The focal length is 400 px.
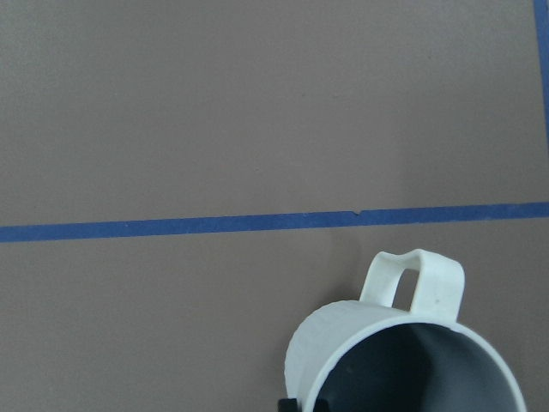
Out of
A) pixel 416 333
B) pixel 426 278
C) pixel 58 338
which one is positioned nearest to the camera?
pixel 426 278

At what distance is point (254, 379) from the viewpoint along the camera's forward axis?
9.75 inches

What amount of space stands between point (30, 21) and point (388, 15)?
0.237 metres

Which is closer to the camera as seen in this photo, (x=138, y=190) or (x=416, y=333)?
(x=416, y=333)

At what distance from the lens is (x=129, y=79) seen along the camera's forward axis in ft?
0.853

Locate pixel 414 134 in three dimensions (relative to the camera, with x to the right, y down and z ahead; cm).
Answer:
(9.1, -4.8, 26.0)

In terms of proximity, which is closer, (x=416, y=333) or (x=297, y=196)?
(x=416, y=333)

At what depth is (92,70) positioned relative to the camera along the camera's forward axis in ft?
0.853

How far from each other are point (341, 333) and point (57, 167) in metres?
0.203

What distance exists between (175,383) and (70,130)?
17.3cm

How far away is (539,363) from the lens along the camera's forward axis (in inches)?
9.88

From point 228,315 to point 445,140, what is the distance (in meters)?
0.180

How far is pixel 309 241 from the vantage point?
254mm

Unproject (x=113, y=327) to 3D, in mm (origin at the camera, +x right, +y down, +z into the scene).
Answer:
(-101, 74, 249)

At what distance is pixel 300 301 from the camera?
0.252m

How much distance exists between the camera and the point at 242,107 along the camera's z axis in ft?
0.853

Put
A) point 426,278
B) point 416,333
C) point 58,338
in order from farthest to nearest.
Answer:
1. point 58,338
2. point 416,333
3. point 426,278

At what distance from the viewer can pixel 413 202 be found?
0.844 ft

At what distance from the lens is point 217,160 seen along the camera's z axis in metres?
0.257

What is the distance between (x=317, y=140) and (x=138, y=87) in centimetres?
12.2

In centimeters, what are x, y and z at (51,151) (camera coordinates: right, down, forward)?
(-14.4, -3.7, 25.6)

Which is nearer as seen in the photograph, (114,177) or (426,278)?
(426,278)
